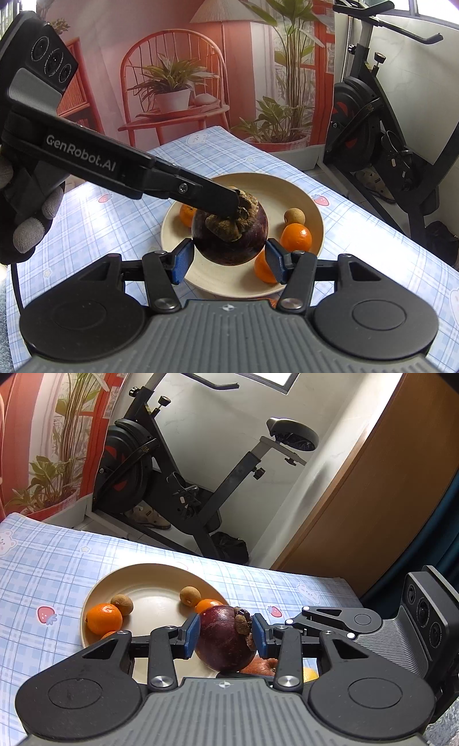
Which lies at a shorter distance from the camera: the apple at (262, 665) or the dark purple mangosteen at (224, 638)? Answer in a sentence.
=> Of the dark purple mangosteen at (224, 638) and the apple at (262, 665), the one nearer the lens is the dark purple mangosteen.
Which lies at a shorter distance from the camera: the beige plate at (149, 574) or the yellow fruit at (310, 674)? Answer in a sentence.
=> Of the yellow fruit at (310, 674) and the beige plate at (149, 574), the one nearer the lens is the yellow fruit.
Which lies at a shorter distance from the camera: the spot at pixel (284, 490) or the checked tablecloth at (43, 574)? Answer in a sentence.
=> Of the checked tablecloth at (43, 574) and the spot at pixel (284, 490), the one nearer the lens is the checked tablecloth at (43, 574).
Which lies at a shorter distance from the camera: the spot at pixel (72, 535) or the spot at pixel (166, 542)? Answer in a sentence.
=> Of the spot at pixel (166, 542) and the spot at pixel (72, 535), the one nearer the lens is the spot at pixel (72, 535).
